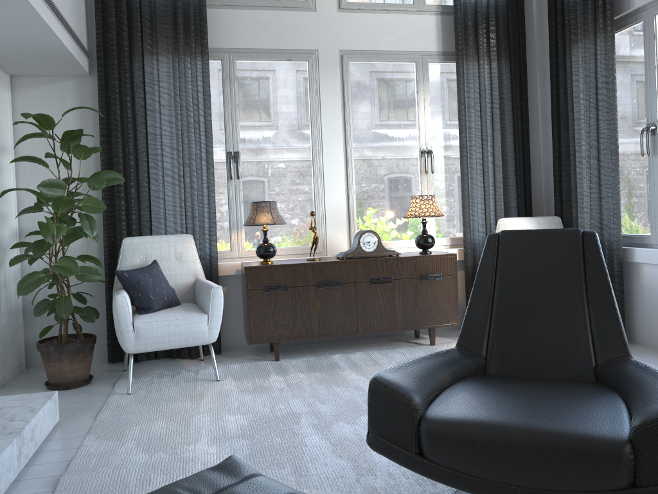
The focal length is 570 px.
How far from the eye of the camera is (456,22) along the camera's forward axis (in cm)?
414

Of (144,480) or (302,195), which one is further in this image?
(302,195)

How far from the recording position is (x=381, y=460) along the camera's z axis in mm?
2065

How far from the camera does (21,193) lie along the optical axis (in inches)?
145

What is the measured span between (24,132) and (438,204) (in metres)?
2.90

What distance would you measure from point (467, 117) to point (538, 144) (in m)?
0.68

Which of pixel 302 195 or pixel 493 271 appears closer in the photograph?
pixel 493 271

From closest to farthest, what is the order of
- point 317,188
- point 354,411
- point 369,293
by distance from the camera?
point 354,411 → point 369,293 → point 317,188

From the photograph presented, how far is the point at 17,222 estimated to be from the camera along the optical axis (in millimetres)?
3638

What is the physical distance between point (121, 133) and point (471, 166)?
2.45 meters

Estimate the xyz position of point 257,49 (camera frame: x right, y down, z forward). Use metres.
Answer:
(-0.50, -1.22, 3.99)

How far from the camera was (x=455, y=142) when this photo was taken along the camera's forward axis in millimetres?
4317

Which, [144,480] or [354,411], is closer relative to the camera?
[144,480]

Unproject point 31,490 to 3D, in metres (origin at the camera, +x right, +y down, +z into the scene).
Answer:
(-1.03, 0.92, 1.97)

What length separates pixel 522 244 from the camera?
2.03 metres

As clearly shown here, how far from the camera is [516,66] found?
14.1 feet

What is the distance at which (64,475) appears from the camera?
2.05 m

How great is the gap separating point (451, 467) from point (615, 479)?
0.38m

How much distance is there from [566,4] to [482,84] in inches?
30.1

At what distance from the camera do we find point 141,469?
2069 millimetres

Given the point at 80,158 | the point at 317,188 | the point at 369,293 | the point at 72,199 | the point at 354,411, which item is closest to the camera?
the point at 354,411

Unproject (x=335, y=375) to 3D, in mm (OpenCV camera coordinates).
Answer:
(34, 849, 3201)

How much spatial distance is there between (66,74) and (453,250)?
2.92 m
